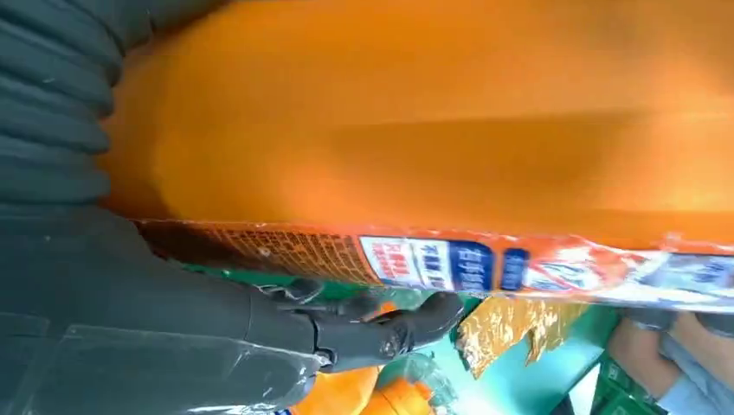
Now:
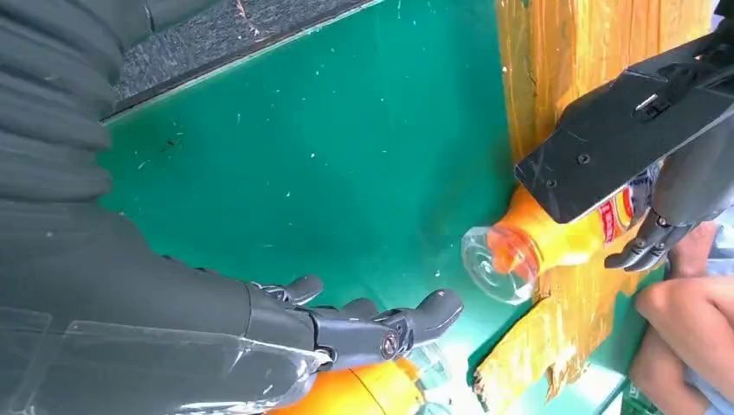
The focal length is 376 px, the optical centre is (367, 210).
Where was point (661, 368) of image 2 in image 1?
[638, 342]
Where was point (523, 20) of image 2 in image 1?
out of view
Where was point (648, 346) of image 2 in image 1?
[628, 321]
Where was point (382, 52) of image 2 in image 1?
out of view
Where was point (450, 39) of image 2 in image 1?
out of view
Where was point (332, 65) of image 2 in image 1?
out of view
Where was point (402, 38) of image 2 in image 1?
out of view
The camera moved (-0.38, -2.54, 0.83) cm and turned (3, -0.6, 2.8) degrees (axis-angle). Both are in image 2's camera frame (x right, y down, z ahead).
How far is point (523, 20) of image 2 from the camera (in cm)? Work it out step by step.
In image 1: out of view, so can't triangulate
Depth by eye ≈ 26.3 cm
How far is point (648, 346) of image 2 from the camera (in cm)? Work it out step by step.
In image 1: (628, 321)
Lens distortion: small
Without the rotation = (628, 321) rotated by (-3, 0.6, -2.8) degrees = (644, 330)
Parallax in y = 330 - 346 = -16 px
Pixels from centre = 330 - 210 = 120 px
Depth = (focal length * move down - pixels from centre * move ahead) / parallax = (376 * (-2.54) - 120 * 0.83) / (-16) = (-955.04 - 99.6) / (-16) = -1054.64 / (-16) = 65.9 cm
